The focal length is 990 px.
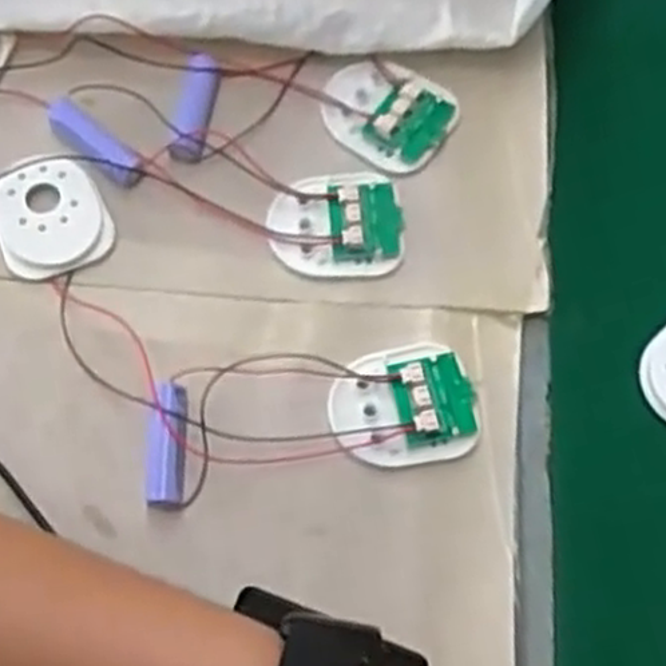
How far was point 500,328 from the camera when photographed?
429mm

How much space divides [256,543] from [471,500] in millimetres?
84

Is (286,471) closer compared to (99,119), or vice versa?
(286,471)

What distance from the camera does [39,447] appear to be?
388mm

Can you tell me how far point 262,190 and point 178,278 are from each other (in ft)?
0.178

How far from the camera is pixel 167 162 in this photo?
0.448 m

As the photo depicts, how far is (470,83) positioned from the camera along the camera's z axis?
0.476 meters

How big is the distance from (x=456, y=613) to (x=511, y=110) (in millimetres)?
224

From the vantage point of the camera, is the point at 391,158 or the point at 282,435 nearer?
the point at 282,435

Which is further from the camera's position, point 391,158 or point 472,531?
point 391,158

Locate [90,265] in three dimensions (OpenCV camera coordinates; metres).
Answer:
(-0.105, -0.029, 0.423)

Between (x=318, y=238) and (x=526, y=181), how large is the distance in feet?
0.314

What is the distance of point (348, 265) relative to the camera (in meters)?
0.435

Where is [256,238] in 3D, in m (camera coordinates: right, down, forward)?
(-0.034, -0.041, 0.437)

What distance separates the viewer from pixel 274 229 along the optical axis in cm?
43.7

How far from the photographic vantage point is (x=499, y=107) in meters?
0.470

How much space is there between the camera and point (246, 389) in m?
0.397

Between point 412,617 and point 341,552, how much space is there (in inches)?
1.42

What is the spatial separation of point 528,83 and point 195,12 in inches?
5.96

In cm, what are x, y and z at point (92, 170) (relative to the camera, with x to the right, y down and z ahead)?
(-10.7, -7.2, 43.6)

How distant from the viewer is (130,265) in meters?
0.429
